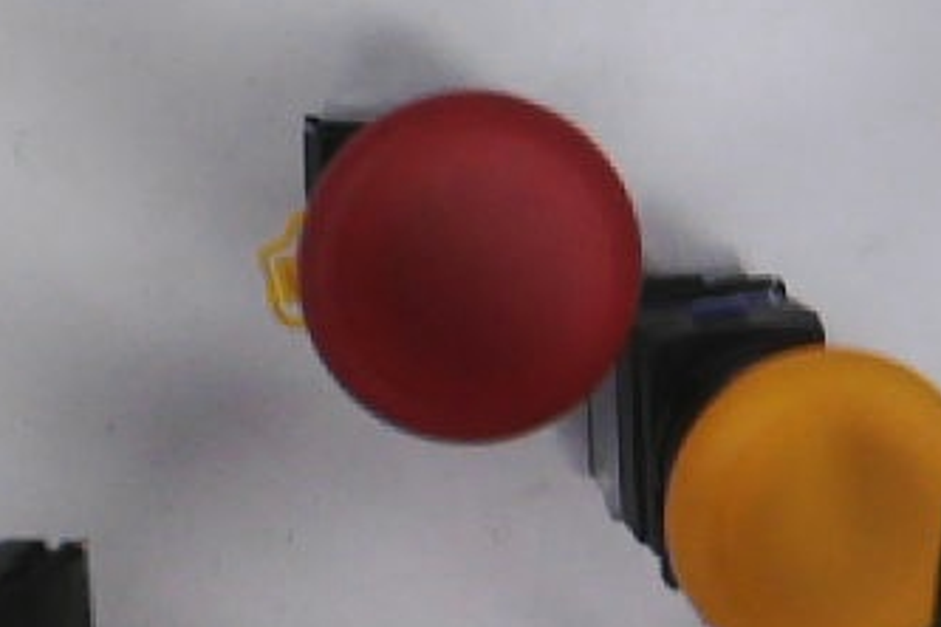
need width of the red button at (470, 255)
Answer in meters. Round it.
The real-world width of the red button at (470, 255) is close to 0.04 meters.

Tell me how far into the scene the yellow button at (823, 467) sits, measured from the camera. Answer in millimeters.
The yellow button at (823, 467) lies at roughly 161 millimeters from the camera.

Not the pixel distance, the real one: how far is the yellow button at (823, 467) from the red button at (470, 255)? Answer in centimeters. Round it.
As the crow flies, the yellow button at (823, 467) to the red button at (470, 255) is 5 centimeters.

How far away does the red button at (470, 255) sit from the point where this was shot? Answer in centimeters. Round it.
The depth of the red button at (470, 255) is 15 centimeters.

